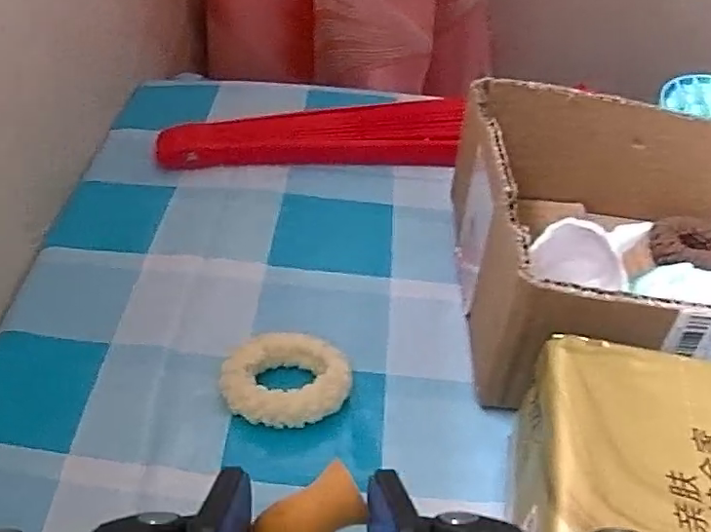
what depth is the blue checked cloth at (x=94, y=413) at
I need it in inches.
10.3 in
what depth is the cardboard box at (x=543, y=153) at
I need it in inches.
13.0 in
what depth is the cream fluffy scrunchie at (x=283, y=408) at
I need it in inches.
10.1 in
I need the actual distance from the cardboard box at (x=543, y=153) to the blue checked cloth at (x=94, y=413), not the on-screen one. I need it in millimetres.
234 mm
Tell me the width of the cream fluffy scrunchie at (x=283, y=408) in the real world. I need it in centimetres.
4.7 cm
